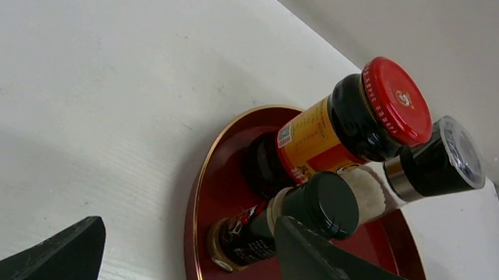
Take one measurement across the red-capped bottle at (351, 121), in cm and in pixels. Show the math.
True size: about 14.6 cm
Opposite edges: (242, 171), (419, 91)
Apparent size = sqrt((419 - 242)^2 + (171 - 91)^2) = 194 px
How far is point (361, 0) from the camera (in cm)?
52.0
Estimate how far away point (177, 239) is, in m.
0.28
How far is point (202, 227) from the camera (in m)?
0.29
